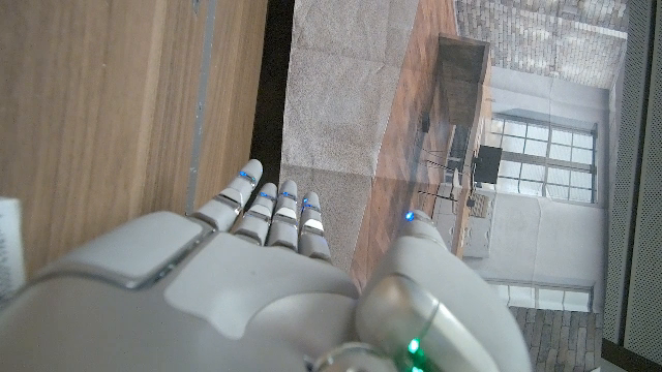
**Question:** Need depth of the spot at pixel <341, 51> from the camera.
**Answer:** 47.2 centimeters

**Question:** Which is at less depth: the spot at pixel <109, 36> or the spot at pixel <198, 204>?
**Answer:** the spot at pixel <109, 36>

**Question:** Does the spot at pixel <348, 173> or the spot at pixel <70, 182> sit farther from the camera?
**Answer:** the spot at pixel <348, 173>

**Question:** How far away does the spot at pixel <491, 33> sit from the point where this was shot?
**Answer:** 50.9 centimeters

